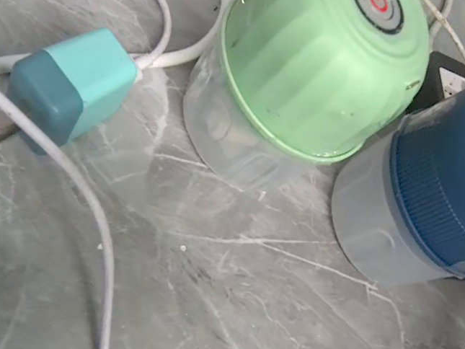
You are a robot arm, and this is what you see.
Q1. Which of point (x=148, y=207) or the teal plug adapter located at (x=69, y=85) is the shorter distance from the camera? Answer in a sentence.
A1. In this photo, of point (x=148, y=207) and the teal plug adapter located at (x=69, y=85), the one closer to the camera is the teal plug adapter located at (x=69, y=85).

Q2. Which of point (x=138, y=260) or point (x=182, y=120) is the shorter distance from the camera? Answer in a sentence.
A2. In this photo, of point (x=138, y=260) and point (x=182, y=120), the one closer to the camera is point (x=138, y=260).

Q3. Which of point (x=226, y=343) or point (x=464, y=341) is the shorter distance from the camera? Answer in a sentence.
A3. In this photo, of point (x=226, y=343) and point (x=464, y=341), the one closer to the camera is point (x=226, y=343).

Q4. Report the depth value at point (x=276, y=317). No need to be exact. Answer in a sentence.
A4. The range from the camera to point (x=276, y=317) is 0.25 m.

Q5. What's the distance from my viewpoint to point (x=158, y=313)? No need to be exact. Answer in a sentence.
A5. The camera depth at point (x=158, y=313) is 0.23 m.

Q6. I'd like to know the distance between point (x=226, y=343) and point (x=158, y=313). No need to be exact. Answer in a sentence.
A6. A straight line from point (x=226, y=343) to point (x=158, y=313) would be 0.04 m long.

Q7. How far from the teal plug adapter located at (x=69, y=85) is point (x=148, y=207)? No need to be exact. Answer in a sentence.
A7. The 3D distance between point (x=148, y=207) and the teal plug adapter located at (x=69, y=85) comes to 0.07 m.

